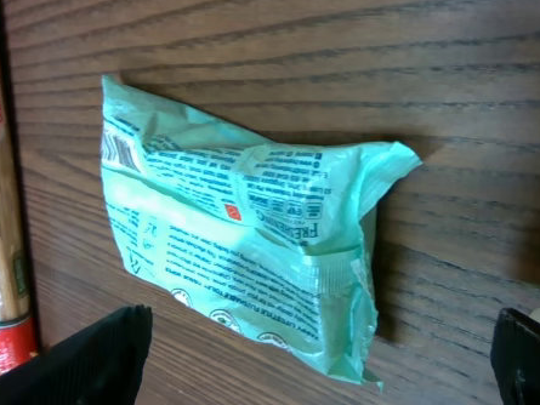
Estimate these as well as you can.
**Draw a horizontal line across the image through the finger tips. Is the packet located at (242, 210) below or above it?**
Above

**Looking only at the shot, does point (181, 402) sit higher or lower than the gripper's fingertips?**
Lower

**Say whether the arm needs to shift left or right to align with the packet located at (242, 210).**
Left

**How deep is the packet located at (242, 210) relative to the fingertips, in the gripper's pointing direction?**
Approx. 25 millimetres

